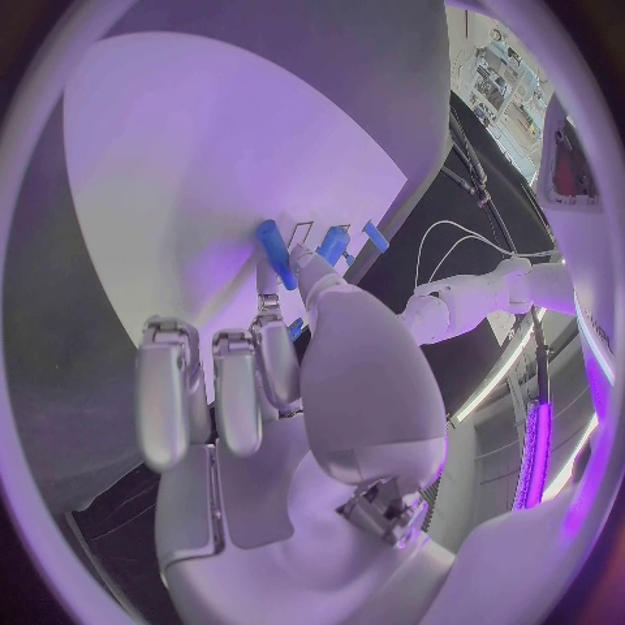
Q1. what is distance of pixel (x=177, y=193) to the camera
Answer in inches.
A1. 2.1 inches

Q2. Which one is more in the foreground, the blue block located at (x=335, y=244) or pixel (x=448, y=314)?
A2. The blue block located at (x=335, y=244)

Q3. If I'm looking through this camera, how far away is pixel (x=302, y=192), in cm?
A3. 11.0 centimeters

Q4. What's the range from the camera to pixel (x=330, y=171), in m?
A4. 0.113 meters

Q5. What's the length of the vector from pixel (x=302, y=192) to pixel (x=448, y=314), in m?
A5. 0.369 meters

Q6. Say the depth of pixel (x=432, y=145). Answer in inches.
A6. 8.9 inches

